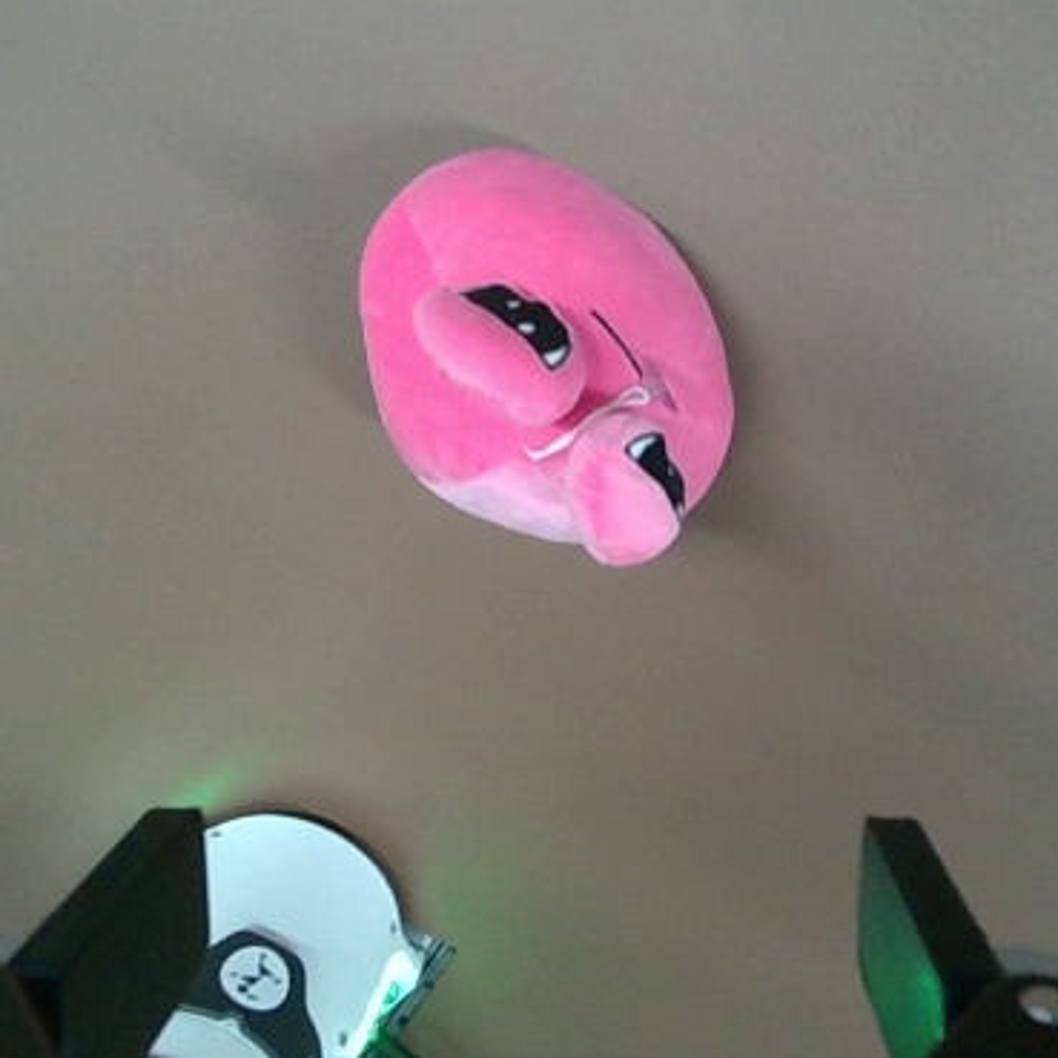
The real width of the pink toy at <543, 331> is roughly 6.9 inches.
The scene depth at the pink toy at <543, 331> is 15.1 inches.
